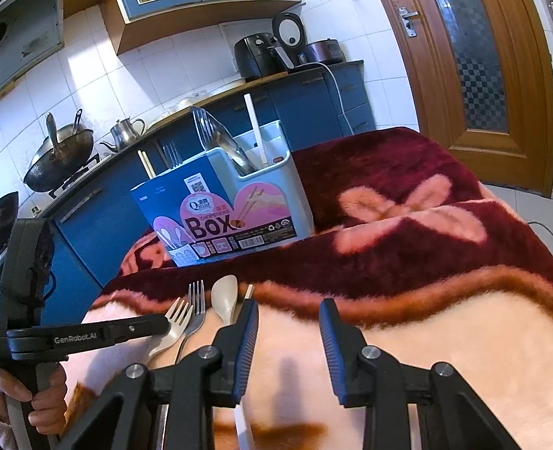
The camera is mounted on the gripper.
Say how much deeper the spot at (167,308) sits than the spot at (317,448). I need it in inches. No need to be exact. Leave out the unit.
6
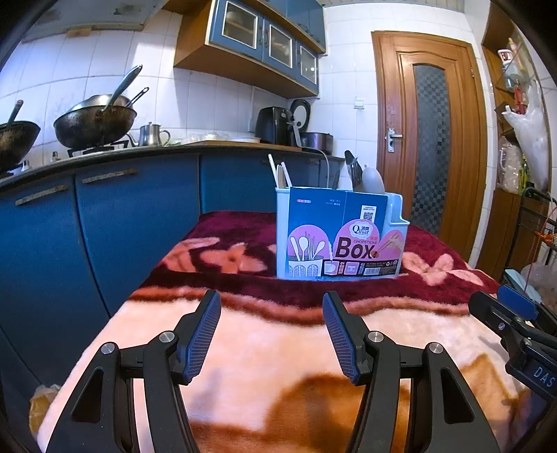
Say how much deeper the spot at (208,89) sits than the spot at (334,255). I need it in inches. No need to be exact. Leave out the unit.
30
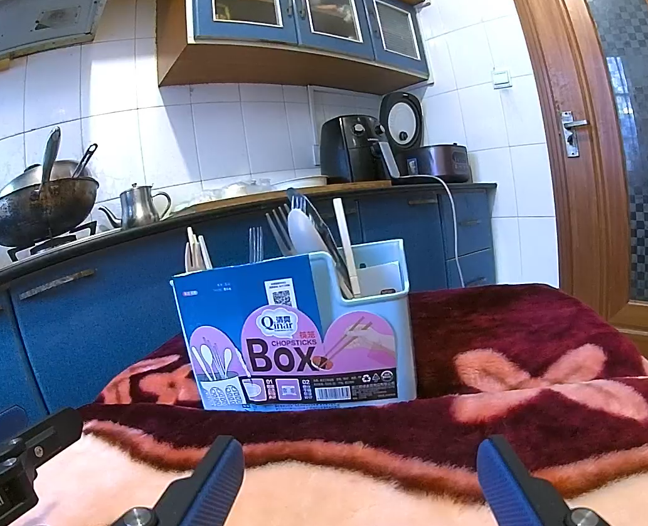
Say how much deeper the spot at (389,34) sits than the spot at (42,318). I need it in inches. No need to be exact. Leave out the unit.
34
